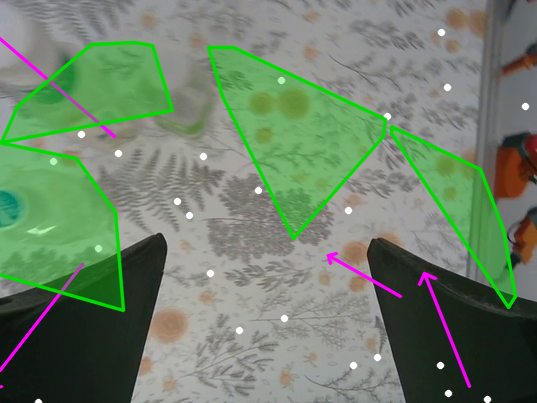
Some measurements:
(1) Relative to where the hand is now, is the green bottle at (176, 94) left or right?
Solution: Left
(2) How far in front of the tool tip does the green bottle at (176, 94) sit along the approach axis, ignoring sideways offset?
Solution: About 5.7 inches
